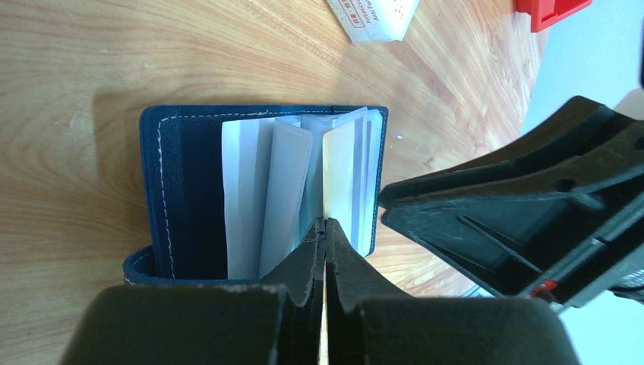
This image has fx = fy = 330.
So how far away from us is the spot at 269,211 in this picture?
Around 136 mm.

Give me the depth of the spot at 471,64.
Its depth is about 337 mm.

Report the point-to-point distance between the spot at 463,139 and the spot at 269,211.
308 mm or so.

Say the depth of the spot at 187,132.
109 mm from the camera.

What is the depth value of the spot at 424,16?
Somewhere near 233 mm.

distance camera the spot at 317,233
The spot at 317,233 sits about 121 mm away.

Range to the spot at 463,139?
Roughly 378 mm from the viewpoint.

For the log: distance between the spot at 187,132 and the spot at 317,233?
Looks like 57 mm.

